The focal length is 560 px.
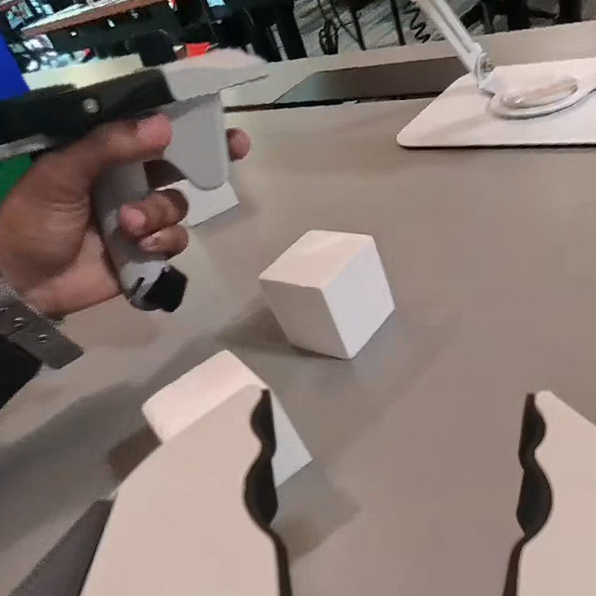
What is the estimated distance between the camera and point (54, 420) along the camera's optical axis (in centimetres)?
37.5

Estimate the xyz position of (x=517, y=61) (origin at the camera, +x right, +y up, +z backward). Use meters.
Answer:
(0.233, 0.234, -0.614)

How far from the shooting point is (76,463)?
0.330 metres

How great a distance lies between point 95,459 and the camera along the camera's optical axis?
1.070ft

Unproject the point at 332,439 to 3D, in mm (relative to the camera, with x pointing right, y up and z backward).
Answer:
(18, -73, -270)

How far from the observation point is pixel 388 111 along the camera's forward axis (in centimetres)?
62.1

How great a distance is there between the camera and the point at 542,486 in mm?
87

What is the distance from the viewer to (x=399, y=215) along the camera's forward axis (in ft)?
1.419

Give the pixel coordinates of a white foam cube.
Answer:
(197, 399)

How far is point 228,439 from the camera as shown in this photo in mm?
107

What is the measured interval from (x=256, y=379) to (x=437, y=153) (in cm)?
32.8

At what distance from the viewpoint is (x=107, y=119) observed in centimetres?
31.2
